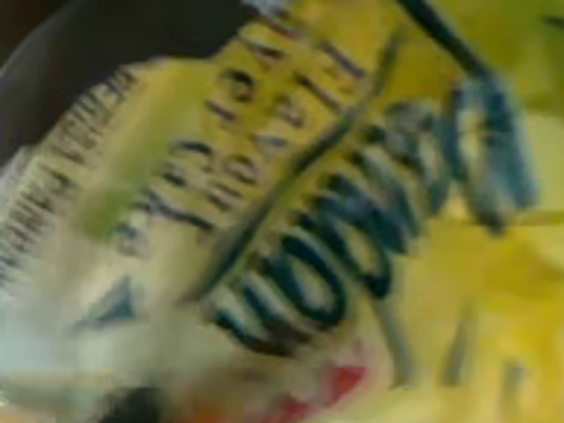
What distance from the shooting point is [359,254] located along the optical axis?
0.073 meters

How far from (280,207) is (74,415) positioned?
27 millimetres

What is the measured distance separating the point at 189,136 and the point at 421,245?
23 millimetres

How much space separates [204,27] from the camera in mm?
110

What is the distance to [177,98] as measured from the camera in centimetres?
8.2

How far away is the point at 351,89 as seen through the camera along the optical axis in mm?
74

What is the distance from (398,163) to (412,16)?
11 mm

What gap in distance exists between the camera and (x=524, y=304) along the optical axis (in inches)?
2.64

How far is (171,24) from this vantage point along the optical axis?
11.2 cm

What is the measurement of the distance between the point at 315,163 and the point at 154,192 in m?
0.015

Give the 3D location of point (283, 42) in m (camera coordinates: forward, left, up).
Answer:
(0.077, 0.000, 0.014)

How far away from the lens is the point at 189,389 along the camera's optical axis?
8.1cm

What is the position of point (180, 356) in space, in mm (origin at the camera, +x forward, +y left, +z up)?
(81, 8, -12)

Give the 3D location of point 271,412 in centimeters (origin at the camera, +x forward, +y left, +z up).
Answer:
(7.7, 0.1, -1.6)

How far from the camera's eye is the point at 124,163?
84mm

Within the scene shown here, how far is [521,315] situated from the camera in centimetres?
6.7

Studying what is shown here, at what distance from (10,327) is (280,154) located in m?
0.031
